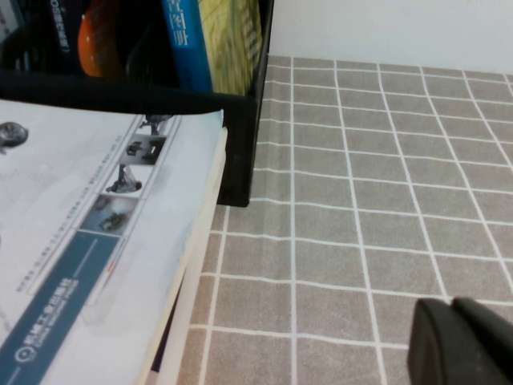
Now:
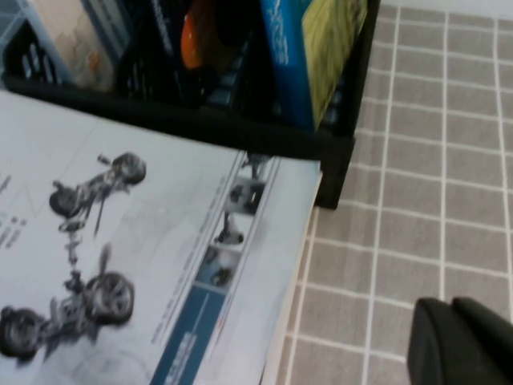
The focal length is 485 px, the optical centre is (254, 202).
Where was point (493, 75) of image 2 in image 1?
[382, 102]
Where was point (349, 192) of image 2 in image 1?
[259, 190]
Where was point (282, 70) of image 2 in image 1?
[181, 51]
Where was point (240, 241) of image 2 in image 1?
[138, 188]
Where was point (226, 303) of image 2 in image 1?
[119, 246]
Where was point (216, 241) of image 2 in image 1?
[109, 190]
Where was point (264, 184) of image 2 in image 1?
[164, 137]
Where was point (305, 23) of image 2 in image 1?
[201, 10]
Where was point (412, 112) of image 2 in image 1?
[313, 129]
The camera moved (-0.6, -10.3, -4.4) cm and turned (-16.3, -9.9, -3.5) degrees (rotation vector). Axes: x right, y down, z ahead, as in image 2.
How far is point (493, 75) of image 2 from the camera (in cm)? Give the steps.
In image 1: (382, 102)
Lens distortion: small
With the camera's turn undone = (382, 102) rotated by (16.3, 9.9, 3.5) degrees = (510, -56)
Shift in y = -56 - 75 = -131 px
Pixels from centre = -56 - 202 = -258 px
Depth = (focal length * move down - pixels from centre * move ahead) / shift = (485 * (-10.3) - (-258) * (-4.4)) / (-131) = (-4995.5 - 1135.2) / (-131) = -6130.7 / (-131) = 46.8 cm
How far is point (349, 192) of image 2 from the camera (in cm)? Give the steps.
In image 1: (259, 190)
Lens distortion: small
With the camera's turn undone = (259, 190) rotated by (16.3, 9.9, 3.5) degrees = (352, 48)
Shift in y = 48 - 192 = -144 px
Pixels from centre = 48 - 202 = -154 px
Depth = (focal length * move down - pixels from centre * move ahead) / shift = (485 * (-10.3) - (-154) * (-4.4)) / (-144) = (-4995.5 - 677.6) / (-144) = -5673.1 / (-144) = 39.4 cm
